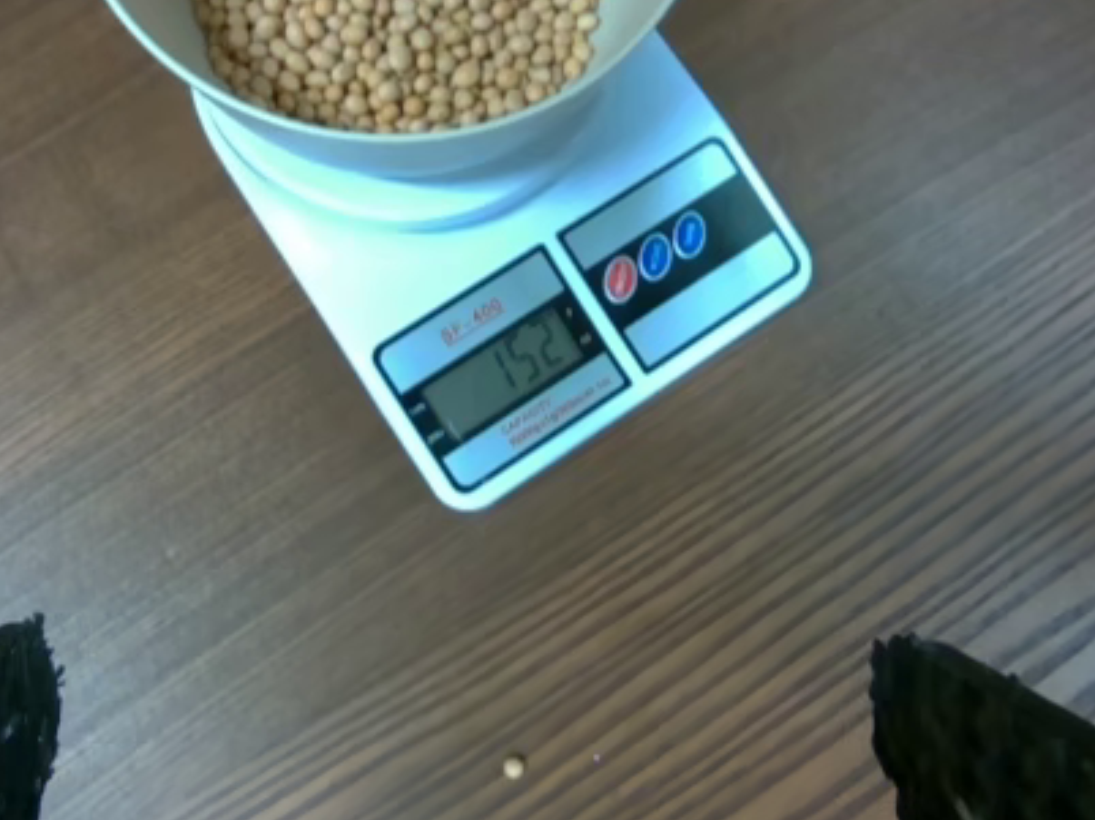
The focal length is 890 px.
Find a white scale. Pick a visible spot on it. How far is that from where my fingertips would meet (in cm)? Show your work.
Where the fingertips would meet: at (478, 677), depth ≈ 9.5 cm
White scale: at (529, 290), depth ≈ 29.1 cm
Forward = object depth − fingertip depth = 29.1 − 9.5 = 19.6 cm
Right of the fingertips ≈ 1.5 cm
Down from the fingertips ≈ -5.8 cm
Straight-line distance = √(forward² + right² + down²) = √(19.6² + 1.5² + (-5.8)²) = 20.5 cm
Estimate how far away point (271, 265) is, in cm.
31.1
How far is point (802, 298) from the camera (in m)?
0.319
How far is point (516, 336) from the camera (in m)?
0.290
